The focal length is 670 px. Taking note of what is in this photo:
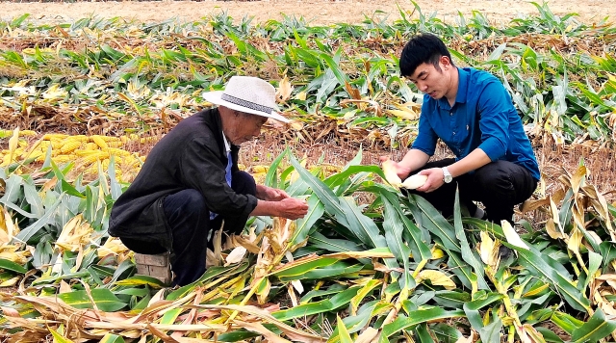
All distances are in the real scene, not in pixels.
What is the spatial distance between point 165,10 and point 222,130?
9984mm

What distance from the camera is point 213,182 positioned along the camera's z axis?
244 cm

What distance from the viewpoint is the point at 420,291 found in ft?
8.20

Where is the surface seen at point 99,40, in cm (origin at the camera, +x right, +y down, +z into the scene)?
(-240, -150, 768)

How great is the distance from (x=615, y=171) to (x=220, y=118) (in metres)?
2.83

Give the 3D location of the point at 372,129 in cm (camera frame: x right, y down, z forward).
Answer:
(49, -32, 513)

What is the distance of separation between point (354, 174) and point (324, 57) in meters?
2.43

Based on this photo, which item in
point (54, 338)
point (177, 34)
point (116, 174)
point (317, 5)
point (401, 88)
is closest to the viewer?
point (54, 338)

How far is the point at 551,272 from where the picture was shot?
253cm

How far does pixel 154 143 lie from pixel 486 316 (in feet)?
10.1

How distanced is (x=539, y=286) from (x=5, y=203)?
2461 mm

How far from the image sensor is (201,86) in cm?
634

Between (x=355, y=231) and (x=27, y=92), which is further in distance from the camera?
(x=27, y=92)

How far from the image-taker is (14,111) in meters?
5.59

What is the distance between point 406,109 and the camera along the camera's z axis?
534cm

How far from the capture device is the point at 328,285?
262 centimetres

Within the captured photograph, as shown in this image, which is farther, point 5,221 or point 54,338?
point 5,221

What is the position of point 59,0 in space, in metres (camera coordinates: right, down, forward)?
(-5.38, -3.69, 14.38)

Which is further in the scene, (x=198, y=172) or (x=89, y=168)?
(x=89, y=168)

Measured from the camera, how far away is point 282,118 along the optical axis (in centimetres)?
251

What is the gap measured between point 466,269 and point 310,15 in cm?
882

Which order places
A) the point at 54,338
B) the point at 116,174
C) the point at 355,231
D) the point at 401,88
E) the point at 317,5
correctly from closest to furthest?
the point at 54,338 < the point at 355,231 < the point at 116,174 < the point at 401,88 < the point at 317,5

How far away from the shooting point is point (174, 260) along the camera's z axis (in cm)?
259
